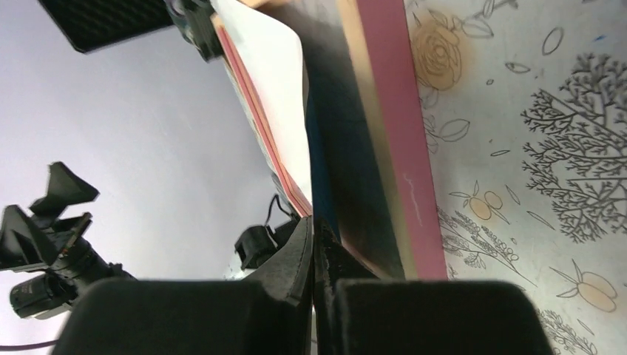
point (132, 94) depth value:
78.8 cm.
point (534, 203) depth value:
11.0 cm.
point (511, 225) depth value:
12.5 cm.
